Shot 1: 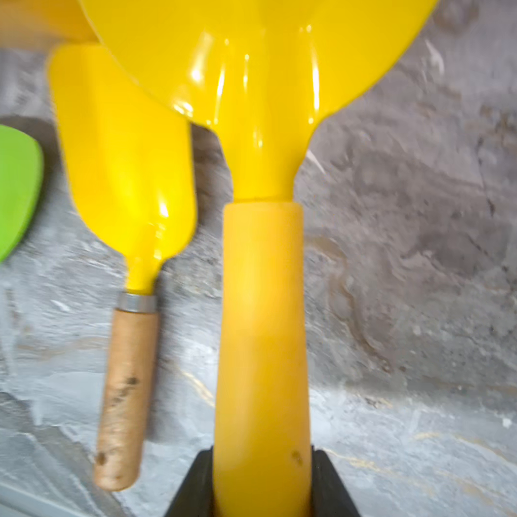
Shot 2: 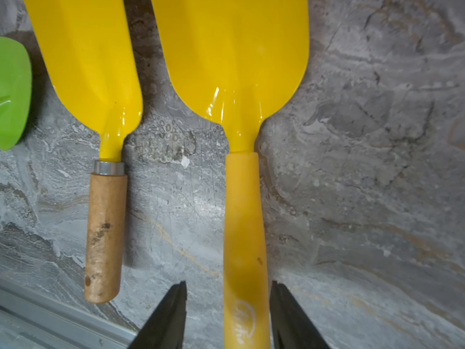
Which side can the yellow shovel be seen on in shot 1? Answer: left
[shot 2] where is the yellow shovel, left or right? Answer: left
